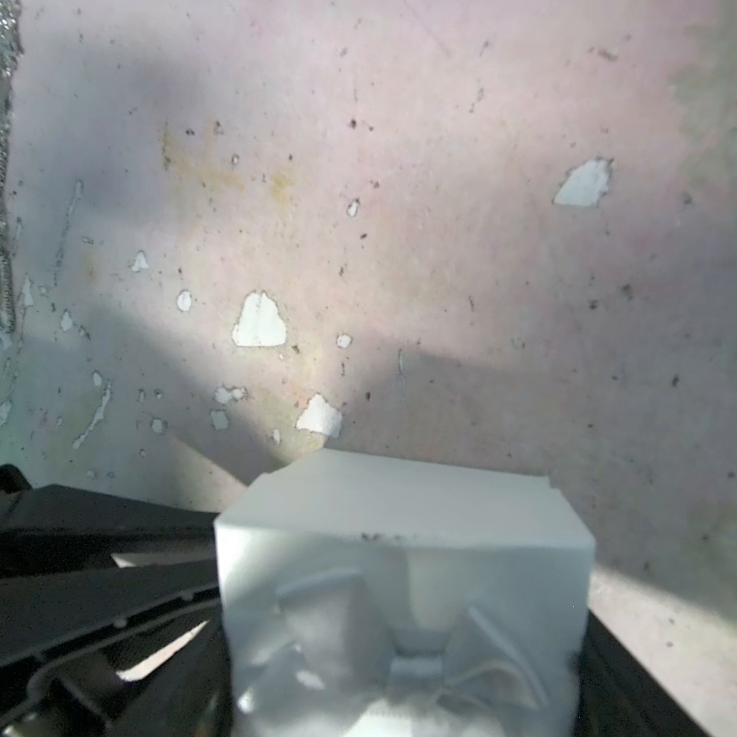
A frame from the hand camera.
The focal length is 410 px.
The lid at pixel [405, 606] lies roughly 2.5 cm from the fingertips.
